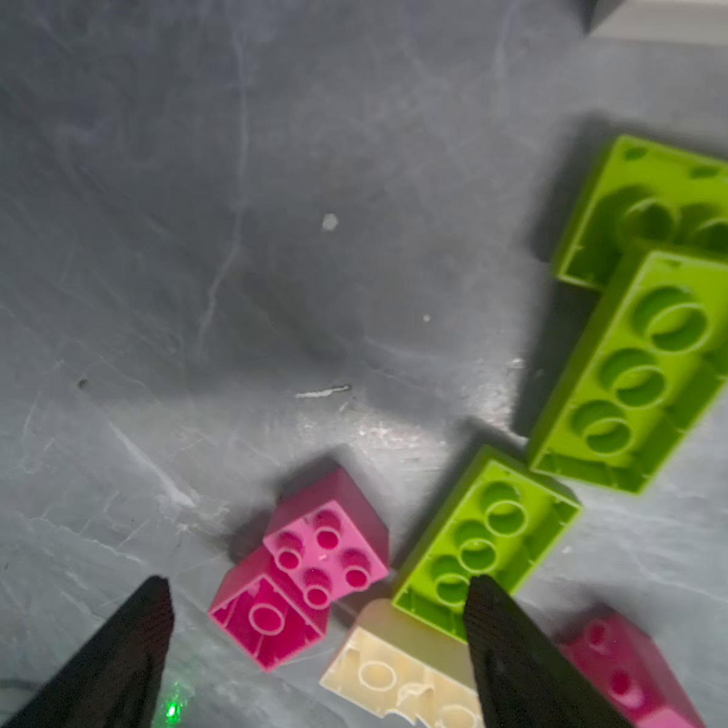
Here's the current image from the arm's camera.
If this image were rotated 180 degrees, on which side of the small pink lego seen at column 327, row 539 would the lime green brick seen at column 505, row 514 be, right or left? Left.
Excluding the object nearer the right edge of the view, which one remains, the small pink lego seen at column 327, row 539 or the lime green brick seen at column 505, row 514? The small pink lego.
